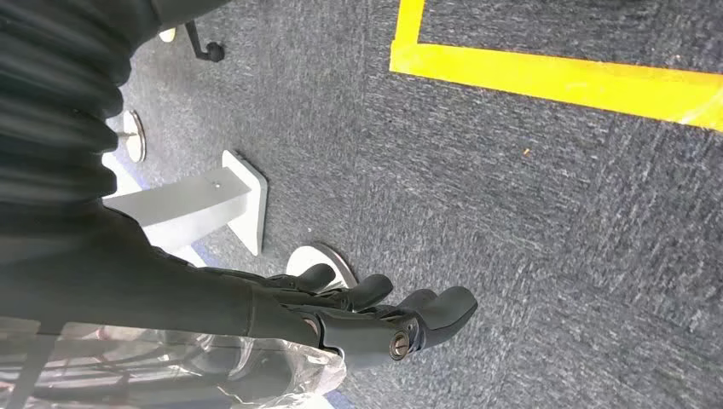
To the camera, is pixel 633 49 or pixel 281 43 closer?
pixel 633 49

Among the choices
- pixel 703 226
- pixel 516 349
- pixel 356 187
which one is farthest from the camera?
pixel 356 187

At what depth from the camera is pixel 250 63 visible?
1416 mm

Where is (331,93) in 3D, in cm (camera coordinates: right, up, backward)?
(-8.5, 34.1, -107.8)

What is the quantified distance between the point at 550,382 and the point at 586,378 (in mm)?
71

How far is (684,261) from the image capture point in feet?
1.733

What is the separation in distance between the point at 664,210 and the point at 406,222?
0.522 metres

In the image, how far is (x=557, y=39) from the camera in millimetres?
603

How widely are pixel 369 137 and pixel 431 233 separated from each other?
0.307 m

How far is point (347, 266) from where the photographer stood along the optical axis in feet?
3.818

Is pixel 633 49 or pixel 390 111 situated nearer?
pixel 633 49

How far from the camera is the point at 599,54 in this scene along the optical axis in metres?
0.563

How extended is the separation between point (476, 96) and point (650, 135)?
301 millimetres

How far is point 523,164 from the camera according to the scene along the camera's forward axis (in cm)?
68.3

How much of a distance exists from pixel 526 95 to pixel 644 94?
176 mm

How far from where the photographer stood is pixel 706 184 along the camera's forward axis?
19.57 inches

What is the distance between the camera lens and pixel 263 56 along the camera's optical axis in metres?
1.333

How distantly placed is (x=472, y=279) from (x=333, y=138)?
1.885ft

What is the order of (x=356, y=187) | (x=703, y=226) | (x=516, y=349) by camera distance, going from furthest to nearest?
(x=356, y=187)
(x=516, y=349)
(x=703, y=226)

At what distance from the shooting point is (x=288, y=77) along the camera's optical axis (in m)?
1.227

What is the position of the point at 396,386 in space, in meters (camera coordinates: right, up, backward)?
(0.107, -0.528, -1.089)

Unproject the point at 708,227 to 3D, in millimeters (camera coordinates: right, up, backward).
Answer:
(481, -26, -502)
